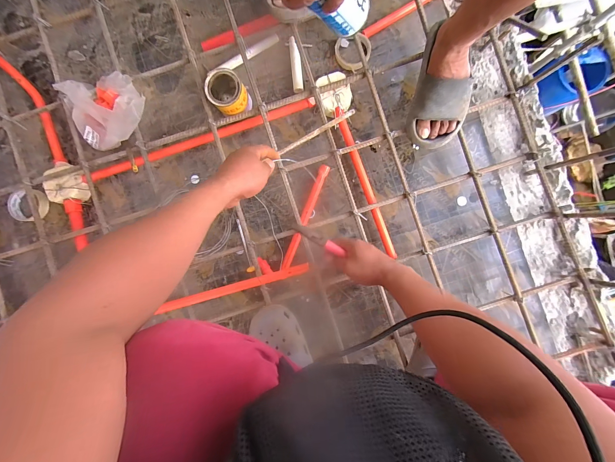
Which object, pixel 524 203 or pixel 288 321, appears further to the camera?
pixel 524 203

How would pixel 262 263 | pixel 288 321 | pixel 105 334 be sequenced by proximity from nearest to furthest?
pixel 105 334 → pixel 288 321 → pixel 262 263

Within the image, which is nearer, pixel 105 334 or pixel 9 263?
pixel 105 334

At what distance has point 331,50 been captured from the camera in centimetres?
71.9

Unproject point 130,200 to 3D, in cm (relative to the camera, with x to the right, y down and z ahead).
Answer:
(-48.4, -8.2, 74.1)

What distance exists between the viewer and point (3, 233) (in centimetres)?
74.8

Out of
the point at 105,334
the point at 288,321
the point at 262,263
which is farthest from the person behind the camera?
the point at 262,263

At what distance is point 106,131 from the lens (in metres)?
0.667

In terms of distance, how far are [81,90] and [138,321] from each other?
0.649m

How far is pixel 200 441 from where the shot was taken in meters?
0.217

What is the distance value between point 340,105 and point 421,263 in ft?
1.487

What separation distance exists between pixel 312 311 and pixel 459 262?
1.333 ft

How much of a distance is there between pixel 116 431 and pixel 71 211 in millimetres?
716

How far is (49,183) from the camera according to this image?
2.223 ft

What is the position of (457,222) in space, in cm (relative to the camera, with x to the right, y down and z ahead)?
(39.3, -2.2, 70.5)

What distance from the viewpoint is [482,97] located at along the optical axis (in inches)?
28.04

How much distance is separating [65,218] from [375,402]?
2.943 feet

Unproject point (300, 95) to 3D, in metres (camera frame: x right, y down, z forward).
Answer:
(-0.017, -0.335, 0.667)

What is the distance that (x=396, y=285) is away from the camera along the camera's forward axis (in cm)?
43.5

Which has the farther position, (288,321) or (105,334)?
(288,321)

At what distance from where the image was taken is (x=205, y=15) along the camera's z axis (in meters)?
0.733

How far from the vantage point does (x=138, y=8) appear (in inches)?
28.99

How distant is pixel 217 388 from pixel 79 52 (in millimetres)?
973
